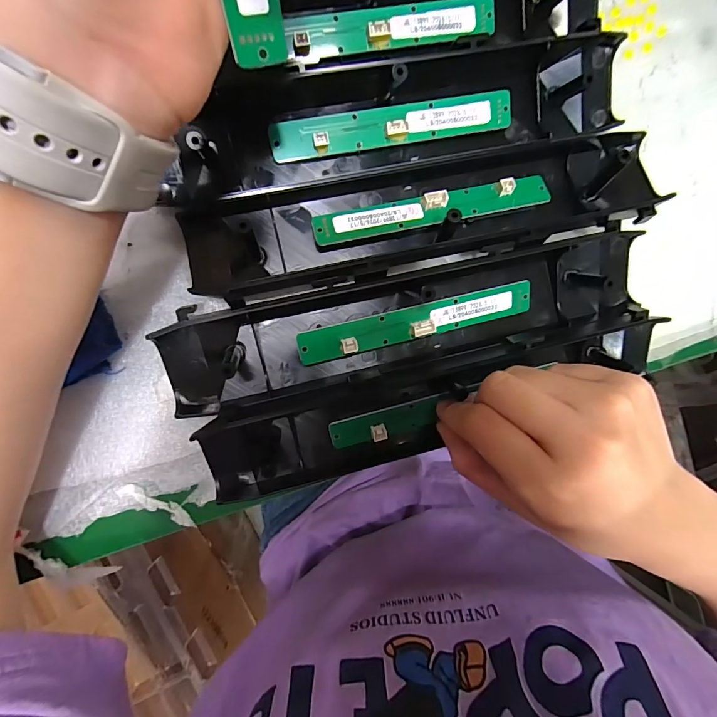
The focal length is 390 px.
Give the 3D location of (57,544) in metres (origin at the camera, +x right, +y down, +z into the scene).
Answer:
(-0.167, 0.103, 0.213)

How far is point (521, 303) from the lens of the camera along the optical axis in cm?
22.9

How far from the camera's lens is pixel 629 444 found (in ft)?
0.50

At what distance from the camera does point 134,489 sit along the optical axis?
21.6cm

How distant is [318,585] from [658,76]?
0.39m

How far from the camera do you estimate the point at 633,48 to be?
9.42 inches

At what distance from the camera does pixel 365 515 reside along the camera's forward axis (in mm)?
335

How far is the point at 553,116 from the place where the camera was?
233 mm

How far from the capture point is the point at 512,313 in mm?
229

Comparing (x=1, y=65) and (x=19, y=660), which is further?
(x=19, y=660)

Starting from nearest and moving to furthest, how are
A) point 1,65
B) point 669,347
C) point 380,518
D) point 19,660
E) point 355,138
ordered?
point 1,65 < point 19,660 < point 355,138 < point 669,347 < point 380,518

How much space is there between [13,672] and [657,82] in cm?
45.1

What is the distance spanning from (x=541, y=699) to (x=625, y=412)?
0.417 feet

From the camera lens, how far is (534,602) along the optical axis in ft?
0.66

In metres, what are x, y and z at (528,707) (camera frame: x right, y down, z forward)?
(0.071, 0.147, 0.162)

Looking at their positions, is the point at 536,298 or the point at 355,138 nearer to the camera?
the point at 355,138

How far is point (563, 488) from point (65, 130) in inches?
7.17

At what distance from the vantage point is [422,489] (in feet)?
1.10

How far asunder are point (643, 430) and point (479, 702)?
13.5 centimetres

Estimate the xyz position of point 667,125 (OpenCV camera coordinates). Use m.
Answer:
(0.197, -0.149, 0.246)

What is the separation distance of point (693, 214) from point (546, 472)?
227 millimetres

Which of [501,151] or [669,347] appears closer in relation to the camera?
[501,151]

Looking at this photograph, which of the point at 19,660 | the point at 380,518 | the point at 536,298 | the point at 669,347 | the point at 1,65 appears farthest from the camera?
the point at 380,518
